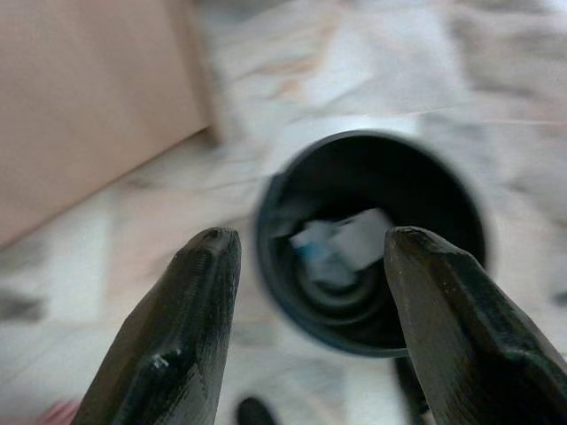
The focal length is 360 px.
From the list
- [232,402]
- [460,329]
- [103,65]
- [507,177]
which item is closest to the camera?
[460,329]

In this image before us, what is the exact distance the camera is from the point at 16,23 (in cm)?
34.8

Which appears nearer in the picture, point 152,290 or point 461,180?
point 152,290

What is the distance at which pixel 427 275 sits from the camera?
0.073 m

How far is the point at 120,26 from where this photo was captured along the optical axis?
41.4 cm

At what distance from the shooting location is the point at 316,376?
2.068ft

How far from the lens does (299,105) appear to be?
81.8 cm

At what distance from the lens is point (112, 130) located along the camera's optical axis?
1.791 feet

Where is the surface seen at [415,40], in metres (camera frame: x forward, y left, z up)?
(0.875, -0.321, 0.420)

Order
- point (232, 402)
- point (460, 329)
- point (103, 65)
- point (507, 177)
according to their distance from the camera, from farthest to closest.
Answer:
point (507, 177) → point (232, 402) → point (103, 65) → point (460, 329)

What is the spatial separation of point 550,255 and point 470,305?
2.959 feet

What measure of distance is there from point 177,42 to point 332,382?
593 mm

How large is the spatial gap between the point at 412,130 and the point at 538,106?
324mm

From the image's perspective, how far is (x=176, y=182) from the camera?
78.3cm

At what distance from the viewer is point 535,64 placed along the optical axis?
87.9cm

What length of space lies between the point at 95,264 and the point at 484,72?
3.198ft

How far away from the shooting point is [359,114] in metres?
0.817

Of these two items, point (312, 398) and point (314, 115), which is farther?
point (314, 115)

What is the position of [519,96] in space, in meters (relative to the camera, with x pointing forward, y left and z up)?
(0.855, -0.562, 0.277)

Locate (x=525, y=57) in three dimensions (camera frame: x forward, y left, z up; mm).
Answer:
(881, -594, 379)

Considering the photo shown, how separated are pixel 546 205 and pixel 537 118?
21.3 centimetres

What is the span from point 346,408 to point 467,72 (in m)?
0.792

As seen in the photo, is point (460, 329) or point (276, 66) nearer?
point (460, 329)
